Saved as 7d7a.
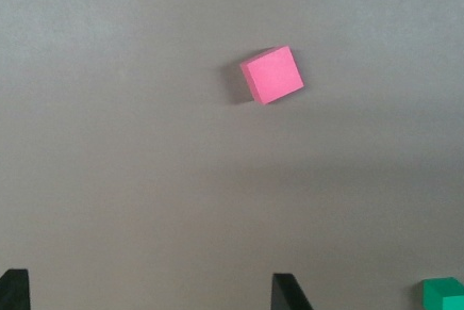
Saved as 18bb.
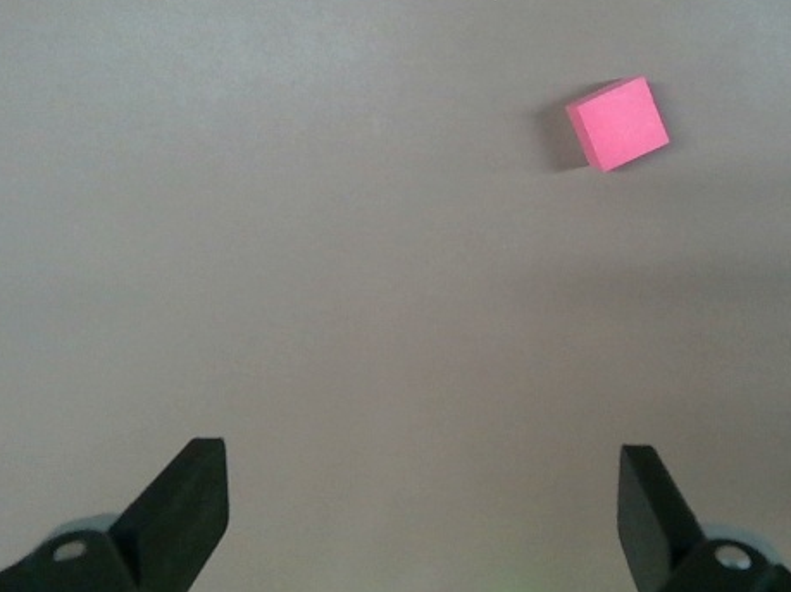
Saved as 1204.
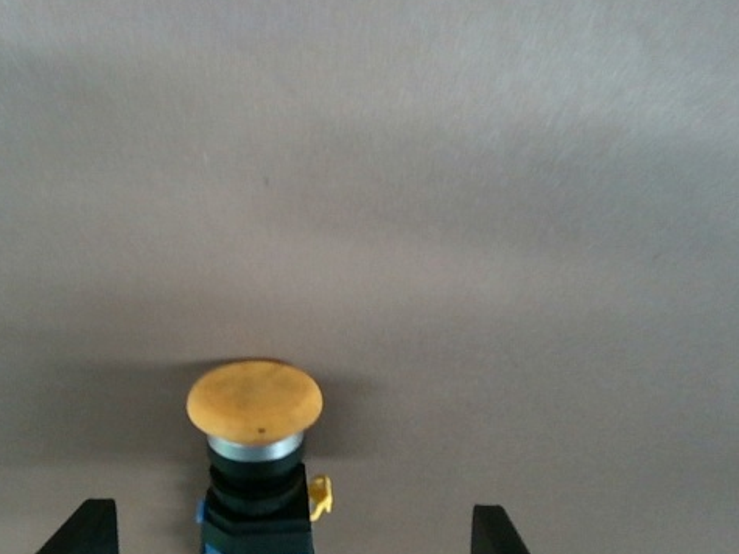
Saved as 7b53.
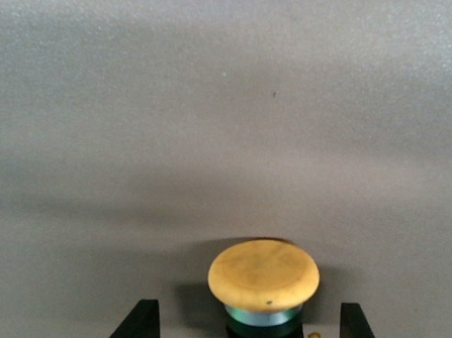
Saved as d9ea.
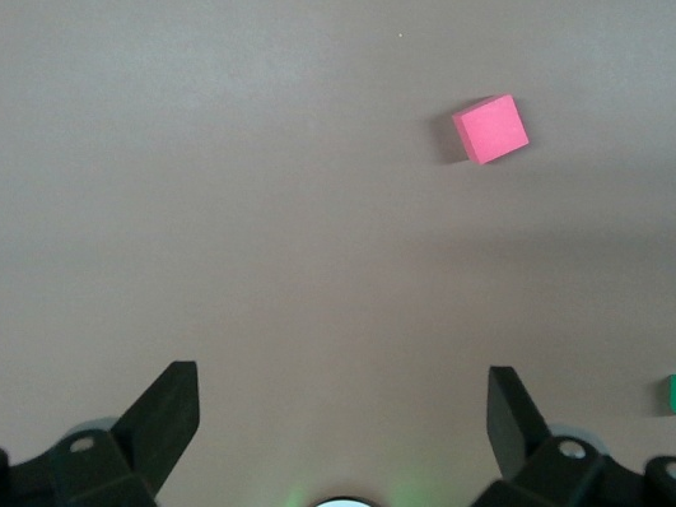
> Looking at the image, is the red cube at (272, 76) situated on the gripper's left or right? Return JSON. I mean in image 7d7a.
{"answer": "right"}
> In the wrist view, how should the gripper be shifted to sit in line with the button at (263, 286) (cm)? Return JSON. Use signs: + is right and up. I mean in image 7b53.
{"right_cm": 0.7, "up_cm": 3.1}
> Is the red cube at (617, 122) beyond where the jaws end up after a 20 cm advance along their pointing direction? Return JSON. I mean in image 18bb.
{"answer": true}
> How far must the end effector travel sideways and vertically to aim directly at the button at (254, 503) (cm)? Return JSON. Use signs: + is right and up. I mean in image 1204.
{"right_cm": -1.3, "up_cm": 0.4}
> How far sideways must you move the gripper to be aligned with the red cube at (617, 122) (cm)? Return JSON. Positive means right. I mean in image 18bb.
{"right_cm": 13.4}
